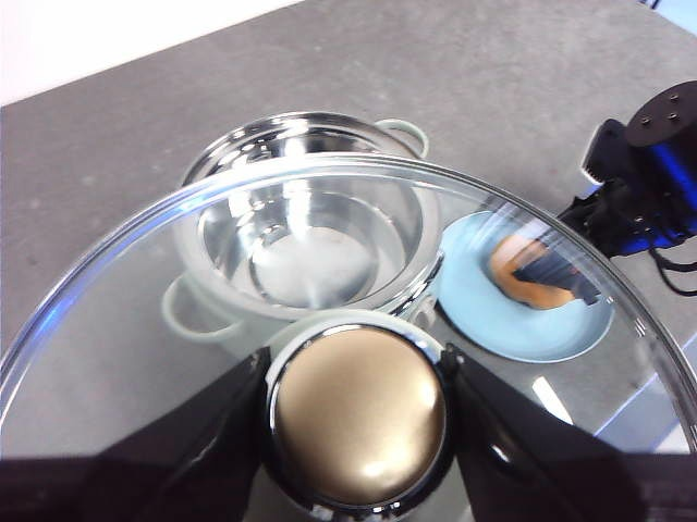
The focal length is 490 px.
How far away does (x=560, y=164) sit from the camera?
666mm

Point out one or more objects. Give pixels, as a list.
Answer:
- glass lid [131,284]

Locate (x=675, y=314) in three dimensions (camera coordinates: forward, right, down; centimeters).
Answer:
(54.5, 35.0, 5.9)

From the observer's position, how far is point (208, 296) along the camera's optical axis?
0.398 m

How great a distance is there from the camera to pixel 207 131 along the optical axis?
676mm

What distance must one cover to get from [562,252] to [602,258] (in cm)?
1.8

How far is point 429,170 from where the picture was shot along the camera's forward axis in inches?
8.69

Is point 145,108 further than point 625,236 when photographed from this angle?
Yes

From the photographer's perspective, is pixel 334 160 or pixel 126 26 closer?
pixel 334 160

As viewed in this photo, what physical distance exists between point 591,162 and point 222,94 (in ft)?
1.717

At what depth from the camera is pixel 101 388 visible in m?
0.484

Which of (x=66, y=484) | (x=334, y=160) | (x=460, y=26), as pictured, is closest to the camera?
(x=66, y=484)

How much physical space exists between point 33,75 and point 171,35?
0.684 ft

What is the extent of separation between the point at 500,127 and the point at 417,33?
242 millimetres

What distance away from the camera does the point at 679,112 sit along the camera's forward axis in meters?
0.342

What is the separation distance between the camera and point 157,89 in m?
0.723

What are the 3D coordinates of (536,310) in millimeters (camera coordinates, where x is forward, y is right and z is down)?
(534, 194, 53)

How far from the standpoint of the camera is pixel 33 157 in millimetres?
660
